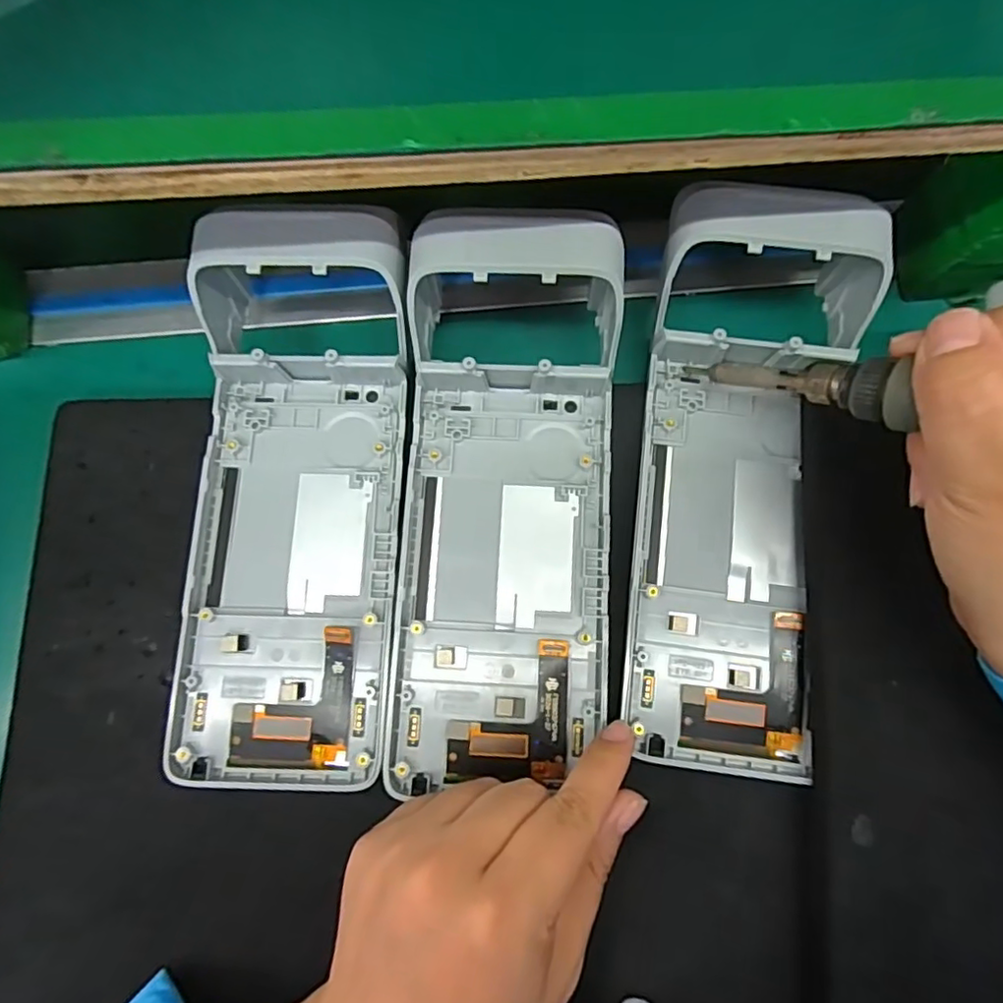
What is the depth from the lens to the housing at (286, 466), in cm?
22.2
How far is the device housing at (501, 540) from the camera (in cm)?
21.9
